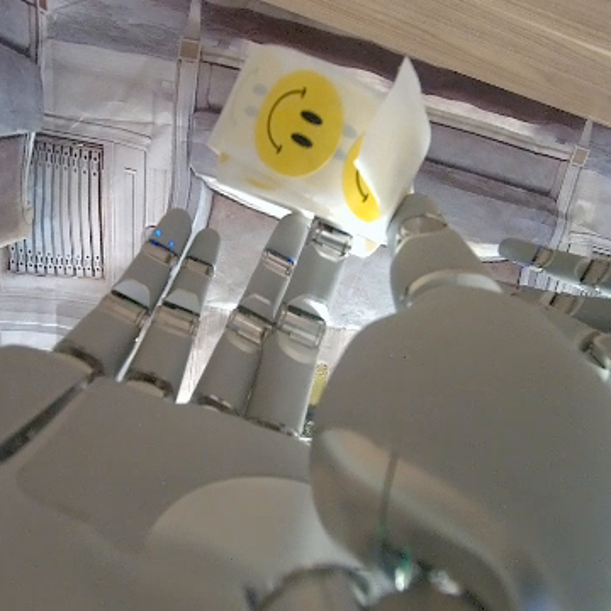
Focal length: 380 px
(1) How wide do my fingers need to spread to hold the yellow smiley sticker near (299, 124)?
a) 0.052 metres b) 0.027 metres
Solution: b
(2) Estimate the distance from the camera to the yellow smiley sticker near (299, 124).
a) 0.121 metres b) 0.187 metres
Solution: a
